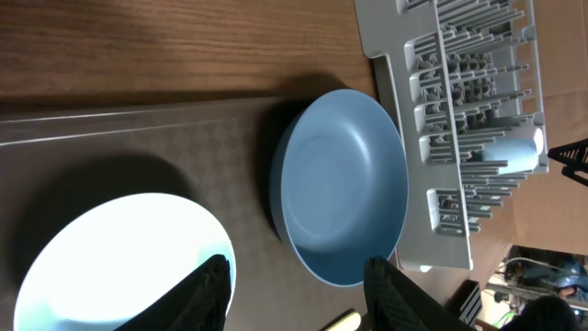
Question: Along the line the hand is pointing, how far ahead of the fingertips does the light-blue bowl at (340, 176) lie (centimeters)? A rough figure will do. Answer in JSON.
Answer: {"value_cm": 25}

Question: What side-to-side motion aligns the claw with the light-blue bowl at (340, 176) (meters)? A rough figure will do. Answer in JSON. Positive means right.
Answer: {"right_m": 0.05}

